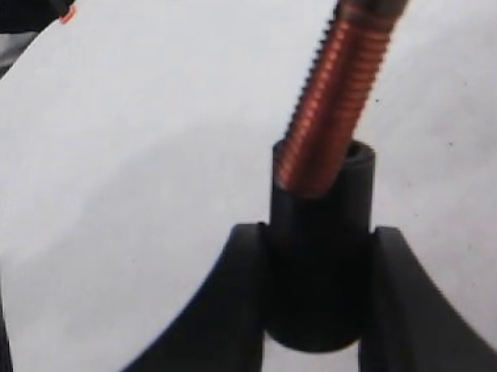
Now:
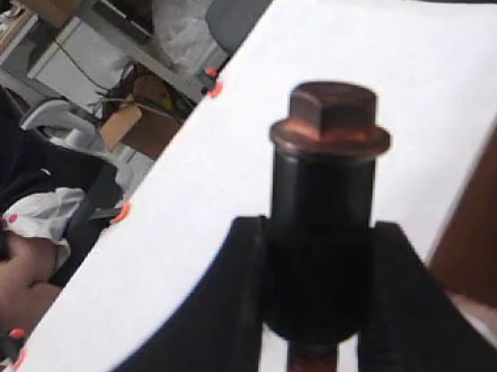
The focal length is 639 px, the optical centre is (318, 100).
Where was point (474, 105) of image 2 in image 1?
out of view
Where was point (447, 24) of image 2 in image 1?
out of view
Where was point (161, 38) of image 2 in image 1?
out of view
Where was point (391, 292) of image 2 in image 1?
on the gripper
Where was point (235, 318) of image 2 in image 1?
on the gripper
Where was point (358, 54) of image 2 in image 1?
out of view
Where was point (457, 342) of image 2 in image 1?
on the gripper
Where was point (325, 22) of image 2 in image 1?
out of view
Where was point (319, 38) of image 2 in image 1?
out of view
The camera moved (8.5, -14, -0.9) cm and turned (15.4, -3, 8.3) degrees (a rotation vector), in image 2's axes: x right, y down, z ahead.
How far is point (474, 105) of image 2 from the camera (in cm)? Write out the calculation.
Same point in image 1: out of view, so can't triangulate
Depth ~ 39.2 cm
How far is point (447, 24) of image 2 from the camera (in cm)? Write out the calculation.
Same point in image 1: out of view, so can't triangulate
Depth ~ 46.5 cm
